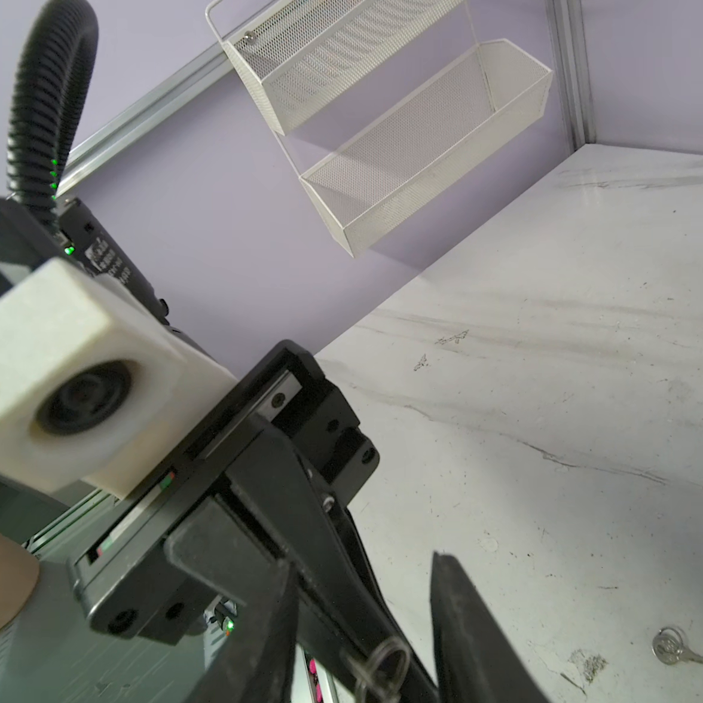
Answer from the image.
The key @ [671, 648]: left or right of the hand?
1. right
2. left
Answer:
1
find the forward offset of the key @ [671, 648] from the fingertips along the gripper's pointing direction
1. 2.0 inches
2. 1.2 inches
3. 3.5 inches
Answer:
3
